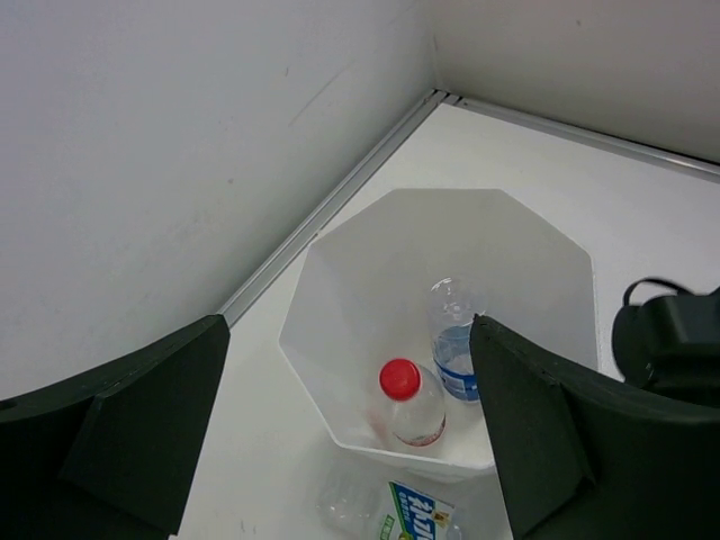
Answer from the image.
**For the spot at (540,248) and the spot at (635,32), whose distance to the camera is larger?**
The spot at (635,32)

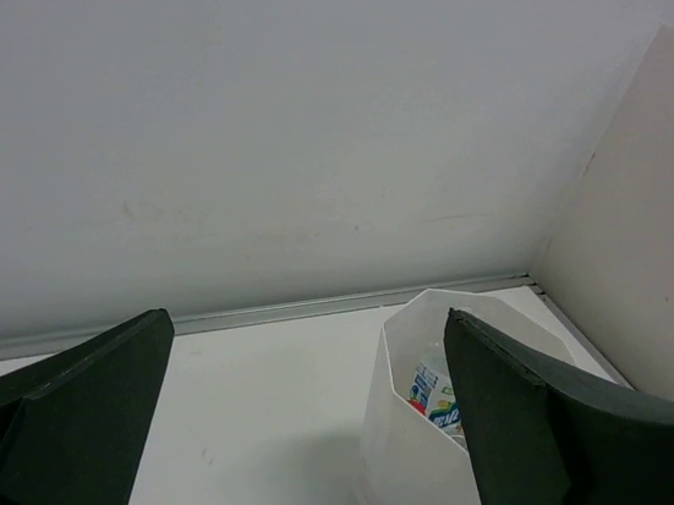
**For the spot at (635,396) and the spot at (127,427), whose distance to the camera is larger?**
The spot at (127,427)

